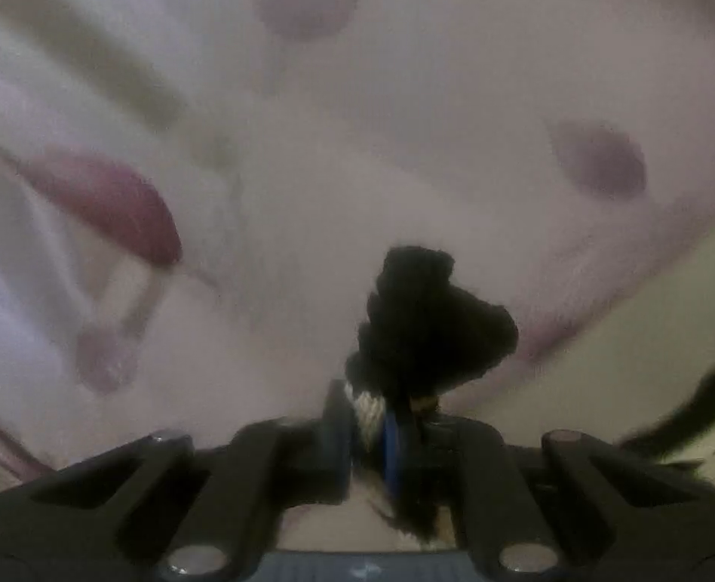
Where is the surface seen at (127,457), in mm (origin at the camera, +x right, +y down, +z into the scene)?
(-36, 27, 81)

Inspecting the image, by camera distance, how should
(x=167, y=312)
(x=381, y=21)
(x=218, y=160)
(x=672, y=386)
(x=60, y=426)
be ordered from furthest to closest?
(x=60, y=426)
(x=167, y=312)
(x=218, y=160)
(x=381, y=21)
(x=672, y=386)

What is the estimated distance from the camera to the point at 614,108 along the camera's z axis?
335 millimetres

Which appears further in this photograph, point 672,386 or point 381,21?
point 381,21

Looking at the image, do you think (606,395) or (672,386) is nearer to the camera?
(672,386)

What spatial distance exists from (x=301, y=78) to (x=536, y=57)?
16.0cm

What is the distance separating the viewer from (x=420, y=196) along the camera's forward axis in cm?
40.8

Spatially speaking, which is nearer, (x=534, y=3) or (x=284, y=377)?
(x=534, y=3)

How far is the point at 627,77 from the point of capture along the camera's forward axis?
1.045 ft

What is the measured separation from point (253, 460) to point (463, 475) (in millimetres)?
31

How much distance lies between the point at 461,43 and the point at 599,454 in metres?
0.314

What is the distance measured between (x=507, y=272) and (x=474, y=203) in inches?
2.53

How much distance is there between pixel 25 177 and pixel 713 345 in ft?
1.611

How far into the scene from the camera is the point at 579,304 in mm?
431

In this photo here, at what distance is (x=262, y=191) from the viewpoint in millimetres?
406

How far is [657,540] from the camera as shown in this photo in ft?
0.182

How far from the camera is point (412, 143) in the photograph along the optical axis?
38.5cm

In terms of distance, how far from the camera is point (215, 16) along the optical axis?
34.8 centimetres

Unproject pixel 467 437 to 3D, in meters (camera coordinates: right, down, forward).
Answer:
(0.018, 0.025, 0.091)

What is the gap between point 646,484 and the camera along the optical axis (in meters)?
0.072

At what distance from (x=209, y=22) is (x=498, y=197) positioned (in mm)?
242

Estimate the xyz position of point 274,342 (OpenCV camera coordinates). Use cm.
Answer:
(-7.3, 4.5, 49.3)

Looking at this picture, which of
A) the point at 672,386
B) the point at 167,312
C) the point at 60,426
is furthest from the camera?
the point at 60,426
